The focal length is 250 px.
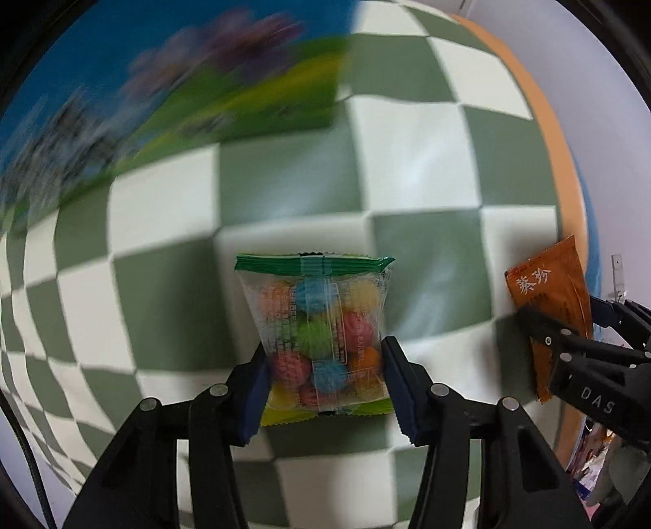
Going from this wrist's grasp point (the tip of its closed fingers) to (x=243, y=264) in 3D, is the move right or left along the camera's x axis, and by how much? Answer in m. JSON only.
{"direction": "left", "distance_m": 0.038}

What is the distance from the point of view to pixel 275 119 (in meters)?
0.114

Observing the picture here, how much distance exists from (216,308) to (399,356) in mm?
94

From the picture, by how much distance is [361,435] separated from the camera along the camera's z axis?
0.449 ft

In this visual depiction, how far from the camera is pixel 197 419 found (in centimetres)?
5.9

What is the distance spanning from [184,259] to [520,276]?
20.1 cm

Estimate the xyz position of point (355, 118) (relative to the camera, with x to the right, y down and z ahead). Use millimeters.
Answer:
(17, -93, 124)

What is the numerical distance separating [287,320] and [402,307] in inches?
2.62

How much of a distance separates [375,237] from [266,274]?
0.059 metres

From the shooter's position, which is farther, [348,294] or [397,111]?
[397,111]

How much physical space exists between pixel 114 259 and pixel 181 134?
0.291 feet

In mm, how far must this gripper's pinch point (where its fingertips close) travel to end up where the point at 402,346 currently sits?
43

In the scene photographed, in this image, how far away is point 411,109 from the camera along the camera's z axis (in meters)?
0.124

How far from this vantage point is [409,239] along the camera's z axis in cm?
12.9

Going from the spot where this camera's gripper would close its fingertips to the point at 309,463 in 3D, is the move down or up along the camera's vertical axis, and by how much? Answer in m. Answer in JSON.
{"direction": "down", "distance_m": 0.094}

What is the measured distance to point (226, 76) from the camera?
75 mm

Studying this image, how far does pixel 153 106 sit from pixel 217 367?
14.3 cm

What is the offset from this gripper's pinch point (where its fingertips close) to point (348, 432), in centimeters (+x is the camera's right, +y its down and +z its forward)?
(1.4, 6.4, 0.6)

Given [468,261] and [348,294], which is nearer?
[348,294]

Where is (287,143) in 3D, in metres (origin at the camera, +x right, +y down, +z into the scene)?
(-0.022, -0.073, 0.122)

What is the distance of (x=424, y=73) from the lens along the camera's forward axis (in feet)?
0.402

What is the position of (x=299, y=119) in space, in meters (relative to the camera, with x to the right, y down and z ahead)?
(-0.015, -0.086, 0.116)

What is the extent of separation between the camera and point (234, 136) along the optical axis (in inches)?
4.73

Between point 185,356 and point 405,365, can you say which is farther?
point 185,356

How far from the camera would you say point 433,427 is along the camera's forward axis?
6.3 centimetres
